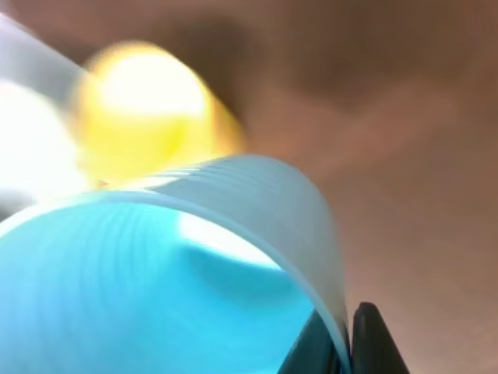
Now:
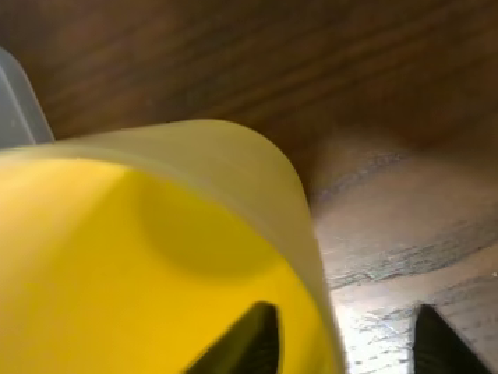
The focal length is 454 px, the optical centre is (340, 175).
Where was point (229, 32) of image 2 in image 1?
[228, 84]
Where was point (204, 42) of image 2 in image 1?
[218, 89]
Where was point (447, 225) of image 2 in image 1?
[319, 154]
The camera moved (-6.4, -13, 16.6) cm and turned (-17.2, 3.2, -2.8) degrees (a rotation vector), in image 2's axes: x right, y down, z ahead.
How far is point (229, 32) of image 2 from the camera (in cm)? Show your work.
Same point in image 1: (228, 84)
Lens distortion: small
Without the rotation = (228, 84) rotated by (17.2, -3.2, 2.8) degrees = (194, -82)
Shift in y = -82 - 32 = -114 px
Pixels from centre = -82 - 175 = -257 px
Depth = (focal length * move down - pixels from centre * move ahead) / shift = (454 * (-13) - (-257) * 16.6) / (-114) = (-5902 - (-4266.2)) / (-114) = -1635.8 / (-114) = 14.3 cm
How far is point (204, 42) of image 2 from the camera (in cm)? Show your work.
Same point in image 1: (218, 89)
Lens distortion: small
Without the rotation = (218, 89) rotated by (17.2, -3.2, 2.8) degrees = (183, -76)
Shift in y = -76 - 42 = -118 px
Pixels from centre = -76 - 175 = -251 px
Depth = (focal length * move down - pixels from centre * move ahead) / shift = (454 * (-13) - (-251) * 16.6) / (-118) = (-5902 - (-4166.6)) / (-118) = -1735.4 / (-118) = 14.7 cm
